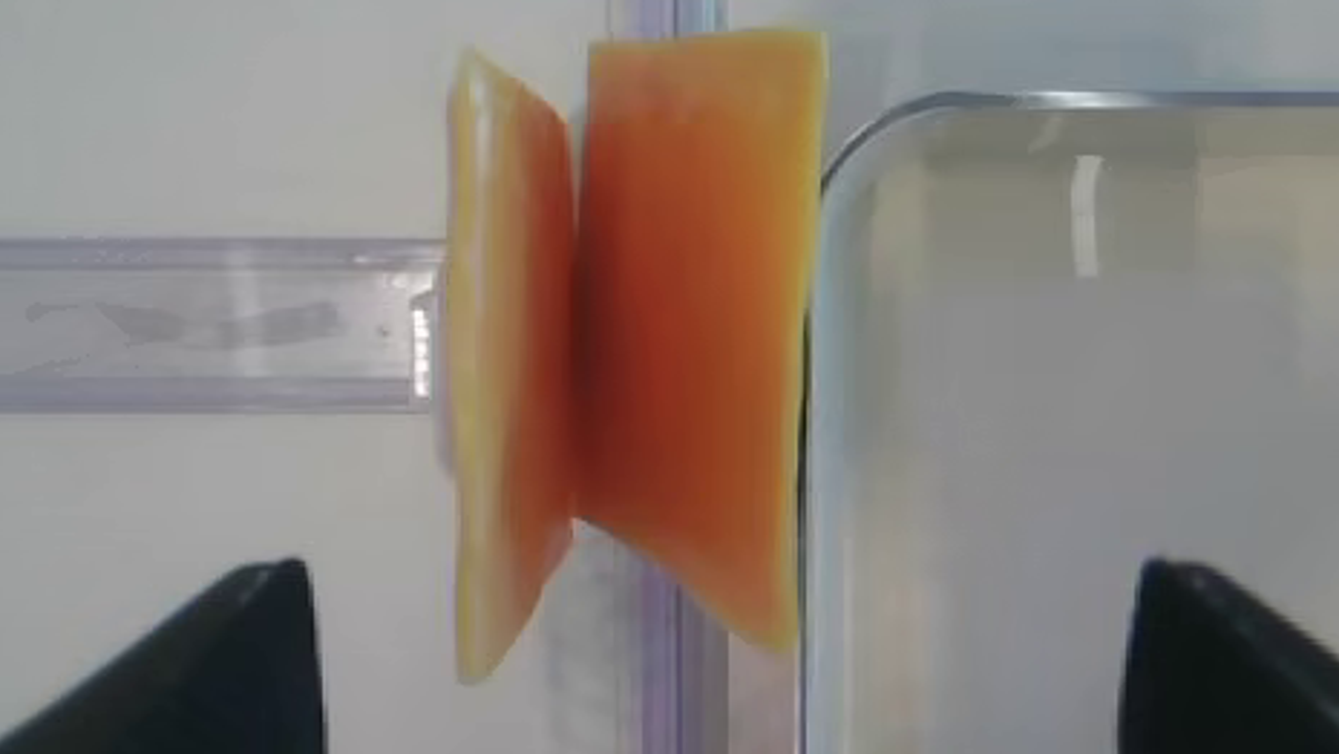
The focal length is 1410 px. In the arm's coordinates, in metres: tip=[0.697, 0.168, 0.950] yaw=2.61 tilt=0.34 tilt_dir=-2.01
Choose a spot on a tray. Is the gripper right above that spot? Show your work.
Tray: at (1297, 341)
Where the gripper would land: (730, 460)
Gap right in the image ≈ 0.111 m
Gap up in the image ≈ 0.012 m
Image right, in the arm's axes = (cos(yaw), sin(yaw)) = (cos(2.61), sin(2.61)) = (-0.862, 0.507)
Image up, in the arm's axes = (-sin(yaw), cos(yaw)) = (-0.507, -0.862)
Move = gap right * image right + gap up * image up = 0.111 * (-0.862, 0.507) + 0.012 * (-0.507, -0.862) = (-0.102, 0.046) m
Goal = tip + move = (0.697, 0.168) + (-0.102, 0.046) = (0.595, 0.214) m
Length of the move = sqrt((-0.102)^2 + 0.046^2) = 0.112 m
Lined up (within 0.02 m)? 0.112 >= 0.02, so no
